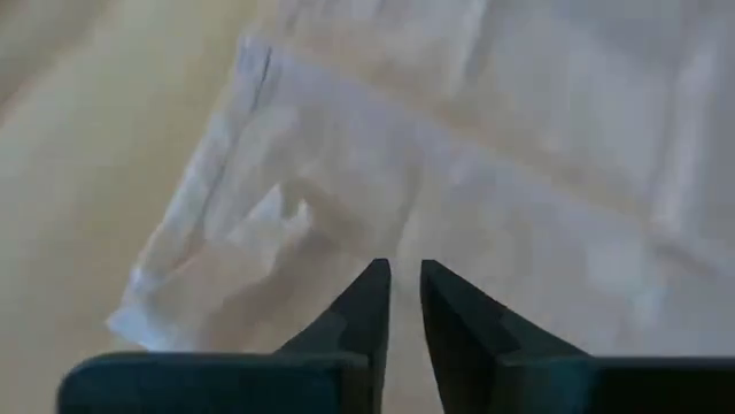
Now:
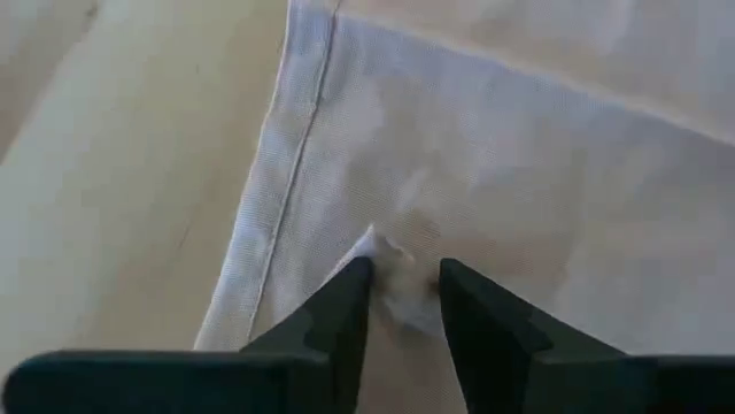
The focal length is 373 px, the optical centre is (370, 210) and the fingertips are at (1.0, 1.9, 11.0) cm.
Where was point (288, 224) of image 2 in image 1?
[222, 181]
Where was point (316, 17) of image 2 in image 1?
[257, 49]
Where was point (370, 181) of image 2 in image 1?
[281, 158]
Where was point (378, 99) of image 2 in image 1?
[293, 107]
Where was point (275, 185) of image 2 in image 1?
[216, 154]
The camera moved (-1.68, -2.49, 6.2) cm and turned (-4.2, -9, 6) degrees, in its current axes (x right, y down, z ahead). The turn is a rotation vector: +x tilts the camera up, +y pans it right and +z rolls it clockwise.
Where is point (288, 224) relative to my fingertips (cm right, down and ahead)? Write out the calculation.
In image 1: (222, 181)
Lens distortion: small
With the camera's turn undone = (222, 181) rotated by (4.2, 9, -6) degrees = (282, 167)
Disparity in y = 167 - 224 = -57 px
Pixels from centre = 167 - 210 = -43 px
Depth = (focal length * move down - pixels from centre * move ahead) / disparity = (373 * (-2.49) - (-43) * 6.2) / (-57) = (-928.77 - (-266.6)) / (-57) = -662.17 / (-57) = 11.6 cm
Right of the camera = (x - centre x) * depth / focal length = (288 - 370) * 11.6 / 373 = -2.6 cm
Down from the camera = (y - centre y) * depth / focal length = (224 - 210) * 11.6 / 373 = 0.4 cm
Offset = (right, down, depth) - fingertips = (-2.6, 0.4, 11.6) - (1.0, 1.9, 11.0) = (-3.6, -1.5, 0.6) cm
Would the fingertips close on that exact spot? maybe
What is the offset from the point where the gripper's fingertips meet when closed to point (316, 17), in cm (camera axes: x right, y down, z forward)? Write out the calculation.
In image 1: (257, 49)
Lens distortion: small, but the point shifts too little to triangulate reliably
Depth by eye ≈ 11.8 cm
Right of the camera = (x - centre x) * depth / focal length = (316 - 370) * 11.8 / 373 = -1.7 cm
Down from the camera = (y - centre y) * depth / focal length = (17 - 210) * 11.8 / 373 = -6.1 cm
Offset = (right, down, depth) - fingertips = (-1.7, -6.1, 11.8) - (1.0, 1.9, 11.0) = (-2.7, -8.0, 0.8) cm
Would the fingertips close on that exact spot? no
